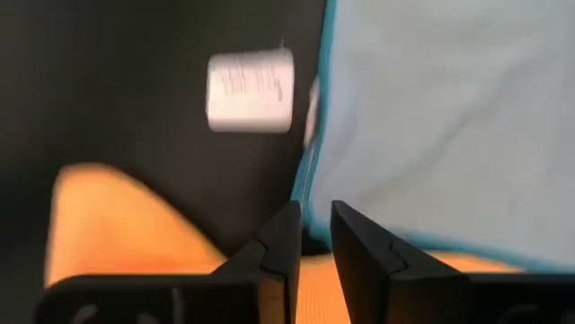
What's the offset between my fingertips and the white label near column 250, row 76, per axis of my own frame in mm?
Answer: left by 34, up by 46 and forward by 80
